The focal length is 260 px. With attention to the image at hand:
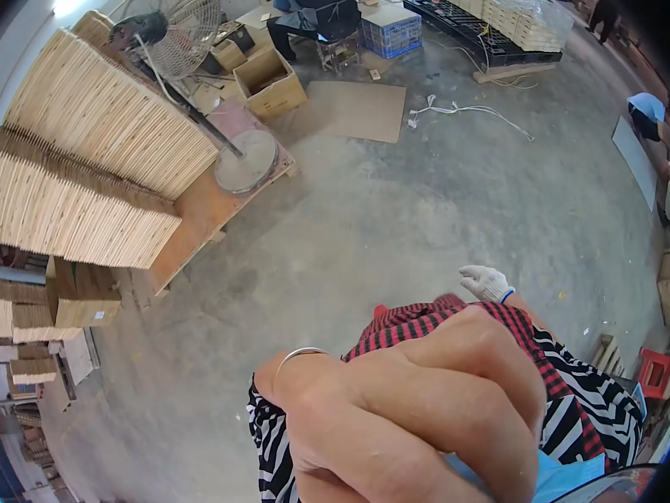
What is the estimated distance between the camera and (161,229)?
4.457 ft

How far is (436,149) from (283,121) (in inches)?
41.21

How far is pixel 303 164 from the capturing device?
1526 mm

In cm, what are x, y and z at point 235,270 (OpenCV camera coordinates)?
(-59.9, 11.0, 146.8)

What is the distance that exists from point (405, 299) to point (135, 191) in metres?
1.692

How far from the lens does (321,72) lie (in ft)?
5.246

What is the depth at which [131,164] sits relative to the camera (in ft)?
3.418

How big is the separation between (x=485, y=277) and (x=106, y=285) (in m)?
2.794

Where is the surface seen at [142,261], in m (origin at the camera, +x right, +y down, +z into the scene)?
(-1.315, 0.048, 1.408)

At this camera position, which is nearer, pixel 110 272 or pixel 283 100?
pixel 283 100

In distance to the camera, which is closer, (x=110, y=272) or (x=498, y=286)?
(x=498, y=286)

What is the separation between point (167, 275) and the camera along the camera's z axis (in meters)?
1.477

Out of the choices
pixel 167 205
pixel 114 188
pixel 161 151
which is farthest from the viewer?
pixel 167 205

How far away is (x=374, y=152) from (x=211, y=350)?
156.3 cm

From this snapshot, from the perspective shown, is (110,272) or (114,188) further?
(110,272)

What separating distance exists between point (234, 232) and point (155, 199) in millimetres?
606

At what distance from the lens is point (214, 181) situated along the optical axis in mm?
1447

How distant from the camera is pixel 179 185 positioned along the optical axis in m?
1.436

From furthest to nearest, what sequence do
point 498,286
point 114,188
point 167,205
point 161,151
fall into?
point 167,205, point 161,151, point 114,188, point 498,286

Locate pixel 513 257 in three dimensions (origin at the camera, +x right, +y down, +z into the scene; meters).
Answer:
(1.009, 0.019, 1.203)

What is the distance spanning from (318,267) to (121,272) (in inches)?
70.35

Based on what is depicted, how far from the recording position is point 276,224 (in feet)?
4.872

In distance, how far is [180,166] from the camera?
4.438 ft
